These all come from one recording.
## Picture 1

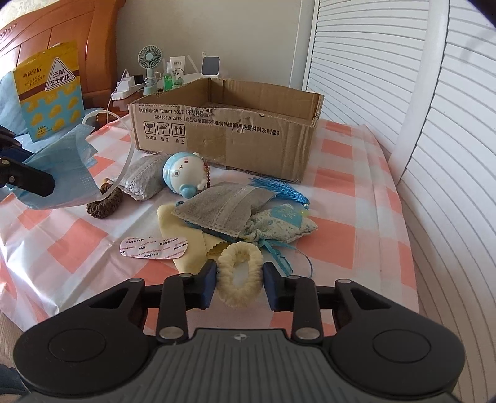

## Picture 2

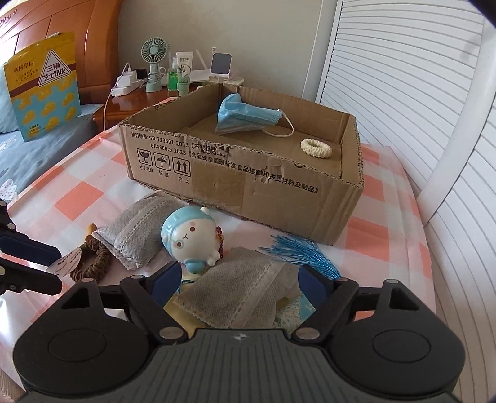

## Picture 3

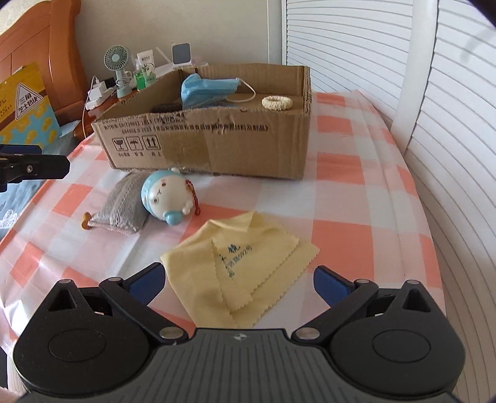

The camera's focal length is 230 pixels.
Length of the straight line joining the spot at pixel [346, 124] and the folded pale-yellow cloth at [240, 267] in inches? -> 11.2
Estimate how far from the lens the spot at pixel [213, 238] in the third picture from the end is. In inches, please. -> 7.6
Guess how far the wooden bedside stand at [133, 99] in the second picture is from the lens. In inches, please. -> 25.9
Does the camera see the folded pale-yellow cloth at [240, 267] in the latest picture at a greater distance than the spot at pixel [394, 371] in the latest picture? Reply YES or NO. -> YES.
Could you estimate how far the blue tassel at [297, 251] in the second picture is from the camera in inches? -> 8.4
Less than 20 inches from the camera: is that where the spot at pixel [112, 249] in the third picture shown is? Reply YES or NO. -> YES.
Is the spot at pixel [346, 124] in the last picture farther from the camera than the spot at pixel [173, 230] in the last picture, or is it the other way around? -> spot at pixel [346, 124] in the last picture
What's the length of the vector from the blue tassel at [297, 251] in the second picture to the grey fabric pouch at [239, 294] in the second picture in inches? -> 3.3
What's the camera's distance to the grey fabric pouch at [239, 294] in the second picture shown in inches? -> 6.0
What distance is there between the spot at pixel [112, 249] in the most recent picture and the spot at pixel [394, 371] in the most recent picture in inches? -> 8.9
